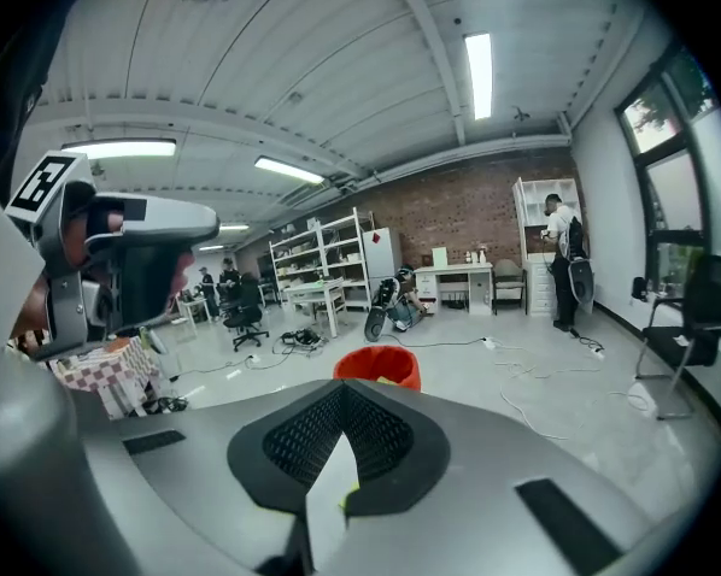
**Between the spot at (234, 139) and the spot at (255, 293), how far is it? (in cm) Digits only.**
217

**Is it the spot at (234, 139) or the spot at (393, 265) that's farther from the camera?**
spot at (393, 265)

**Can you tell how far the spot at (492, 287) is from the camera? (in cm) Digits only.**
241

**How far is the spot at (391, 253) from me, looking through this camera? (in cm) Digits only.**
294

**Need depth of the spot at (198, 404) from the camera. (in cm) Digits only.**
114

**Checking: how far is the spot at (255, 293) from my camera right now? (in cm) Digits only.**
261

